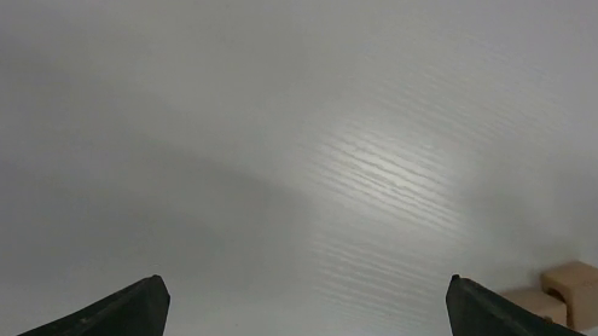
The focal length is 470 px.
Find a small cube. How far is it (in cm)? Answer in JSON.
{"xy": [580, 284], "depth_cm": 27.5}
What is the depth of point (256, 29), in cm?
24.3
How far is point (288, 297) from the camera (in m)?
0.275
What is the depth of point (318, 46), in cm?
25.0
